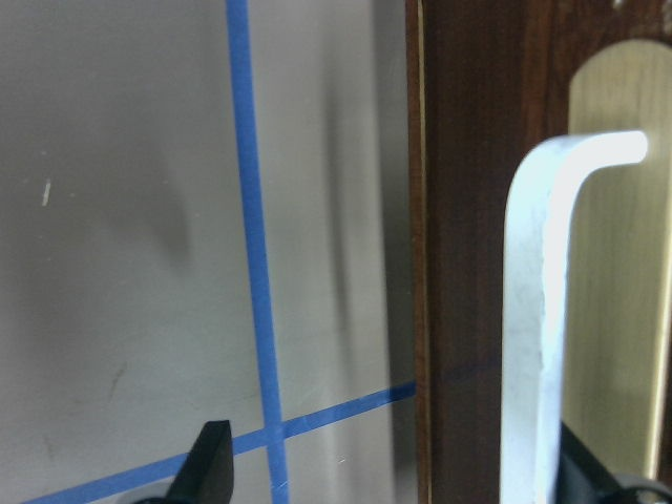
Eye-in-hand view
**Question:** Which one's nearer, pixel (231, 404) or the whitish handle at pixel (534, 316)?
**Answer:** The whitish handle at pixel (534, 316) is nearer the lens.

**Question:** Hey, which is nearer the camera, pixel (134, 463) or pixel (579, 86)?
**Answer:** It's pixel (579, 86).

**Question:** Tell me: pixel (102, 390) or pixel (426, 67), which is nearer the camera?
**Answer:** Should be pixel (102, 390).

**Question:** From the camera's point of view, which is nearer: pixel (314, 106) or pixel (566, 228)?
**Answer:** Pixel (566, 228).

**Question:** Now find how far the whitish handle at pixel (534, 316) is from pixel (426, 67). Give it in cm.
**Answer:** That's roughly 17.0 centimetres.

